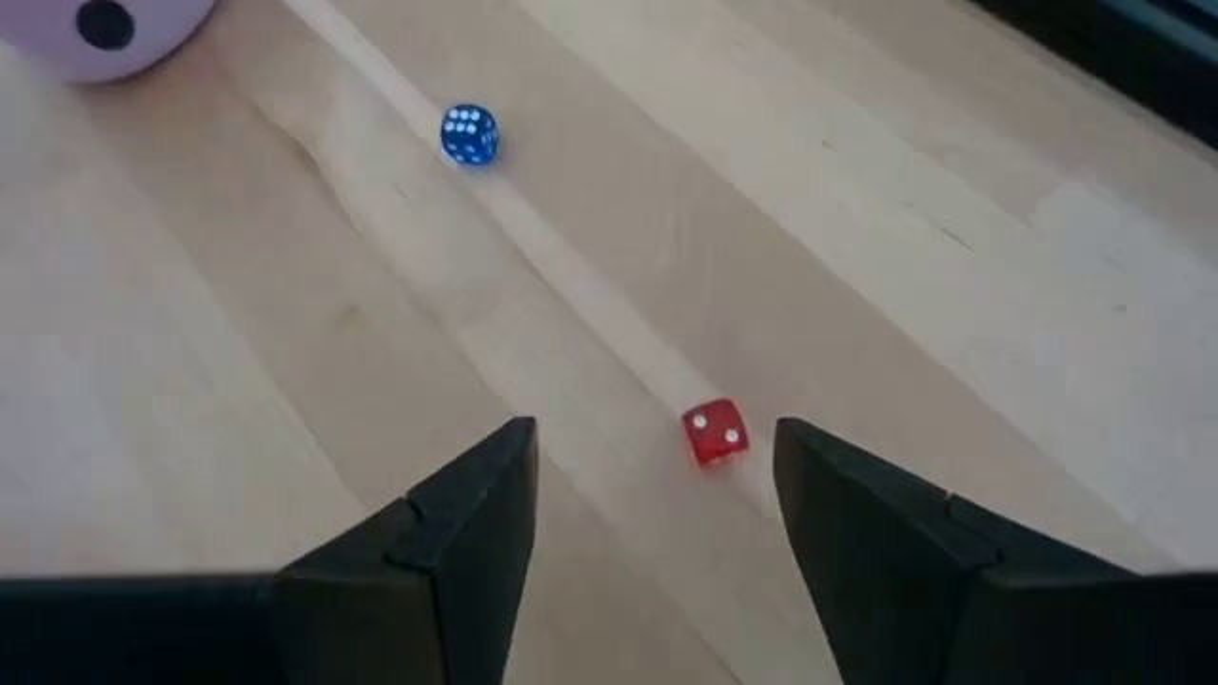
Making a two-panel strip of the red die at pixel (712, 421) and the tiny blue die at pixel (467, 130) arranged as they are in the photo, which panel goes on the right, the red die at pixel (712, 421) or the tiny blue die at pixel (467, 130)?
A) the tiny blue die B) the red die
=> B
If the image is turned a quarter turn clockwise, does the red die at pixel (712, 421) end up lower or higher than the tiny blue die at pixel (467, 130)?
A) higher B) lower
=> B
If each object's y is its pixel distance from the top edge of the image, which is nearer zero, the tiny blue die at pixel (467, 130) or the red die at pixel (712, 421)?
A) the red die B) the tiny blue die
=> B
